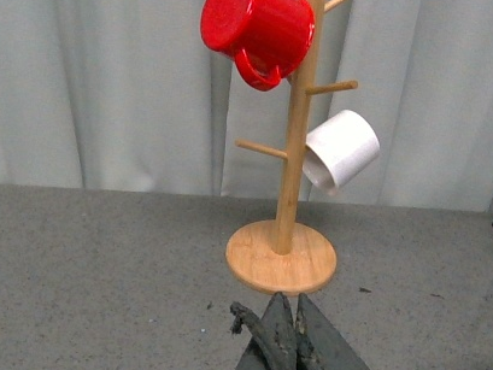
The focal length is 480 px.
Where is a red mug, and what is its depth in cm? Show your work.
Position in the image: (254, 23)
Opposite edges: (204, 4), (304, 55)
Size in pixels = √((304 − 204)² + (55 − 4)²) = 112 px
Actual size ≈ 9.2 cm
Depth = focal length × actual size / size in pixels = 480 × 9.2 / 112 = 39.4 cm
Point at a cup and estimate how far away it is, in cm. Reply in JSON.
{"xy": [342, 146], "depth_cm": 48.8}
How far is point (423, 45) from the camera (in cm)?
57.3
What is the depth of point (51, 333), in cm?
45.6
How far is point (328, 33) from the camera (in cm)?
56.3
